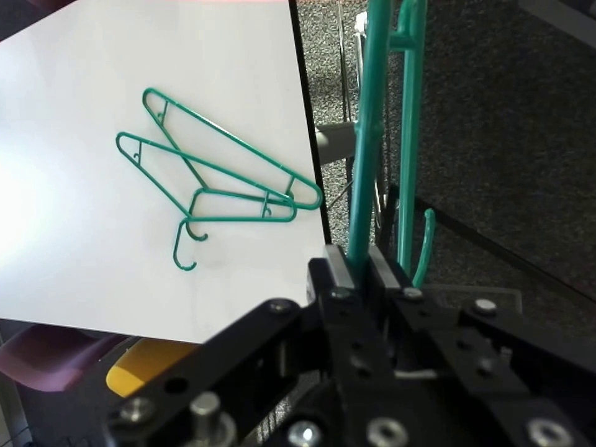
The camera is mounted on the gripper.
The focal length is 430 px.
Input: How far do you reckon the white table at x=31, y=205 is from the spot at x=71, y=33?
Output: About 46.3 centimetres, straight-line.
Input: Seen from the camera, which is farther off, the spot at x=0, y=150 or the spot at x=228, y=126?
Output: The spot at x=0, y=150, it's more distant.
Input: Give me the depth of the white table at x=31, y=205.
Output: The white table at x=31, y=205 sits about 106.5 centimetres away.
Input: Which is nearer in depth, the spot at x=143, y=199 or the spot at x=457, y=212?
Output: the spot at x=143, y=199
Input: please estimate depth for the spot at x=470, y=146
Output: 127.5 centimetres from the camera.
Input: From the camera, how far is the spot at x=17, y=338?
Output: 136.6 centimetres, roughly.
